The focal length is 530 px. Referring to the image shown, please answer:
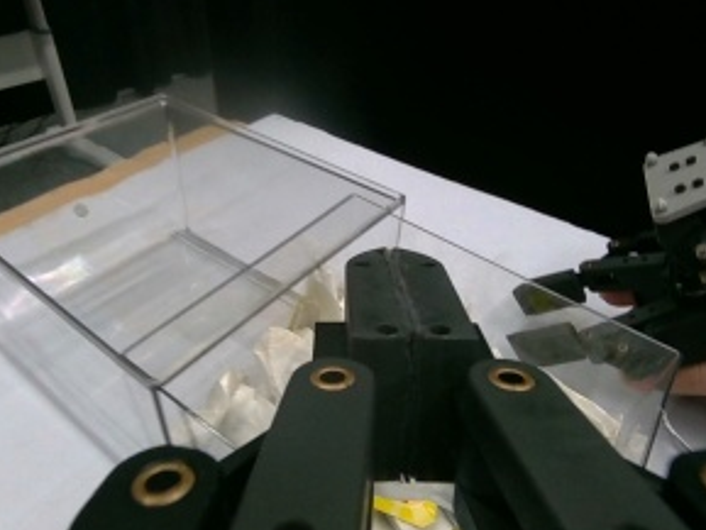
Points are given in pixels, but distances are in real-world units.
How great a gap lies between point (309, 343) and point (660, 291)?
8.04 inches

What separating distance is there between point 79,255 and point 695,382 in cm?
37.2

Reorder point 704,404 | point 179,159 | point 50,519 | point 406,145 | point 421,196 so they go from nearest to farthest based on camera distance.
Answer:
point 50,519 → point 704,404 → point 179,159 → point 421,196 → point 406,145

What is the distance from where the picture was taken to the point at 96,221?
1.130 feet

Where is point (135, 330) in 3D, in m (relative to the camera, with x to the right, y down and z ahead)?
(-0.138, 0.042, 0.333)

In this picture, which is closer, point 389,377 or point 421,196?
point 389,377

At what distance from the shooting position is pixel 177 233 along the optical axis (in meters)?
0.411

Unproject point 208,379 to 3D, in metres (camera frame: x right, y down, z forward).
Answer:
(-0.065, 0.051, 0.236)

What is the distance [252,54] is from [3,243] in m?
1.108

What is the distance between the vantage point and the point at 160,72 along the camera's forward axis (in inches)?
87.63

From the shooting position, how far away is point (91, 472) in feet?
0.857

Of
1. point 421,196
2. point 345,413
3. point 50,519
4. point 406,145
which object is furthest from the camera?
point 406,145

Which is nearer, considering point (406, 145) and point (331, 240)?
point (331, 240)

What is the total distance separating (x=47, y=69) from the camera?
1639 millimetres

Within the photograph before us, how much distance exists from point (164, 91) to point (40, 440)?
2269 mm

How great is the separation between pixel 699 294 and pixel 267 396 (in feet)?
0.699

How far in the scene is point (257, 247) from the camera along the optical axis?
1.205ft

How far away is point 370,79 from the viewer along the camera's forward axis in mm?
1044

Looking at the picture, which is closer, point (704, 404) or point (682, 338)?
point (682, 338)

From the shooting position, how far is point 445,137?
0.976 meters

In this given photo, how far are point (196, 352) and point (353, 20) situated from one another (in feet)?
3.188

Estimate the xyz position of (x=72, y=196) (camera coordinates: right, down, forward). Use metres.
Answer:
(-0.174, -0.042, 0.321)

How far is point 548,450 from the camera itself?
0.059 meters
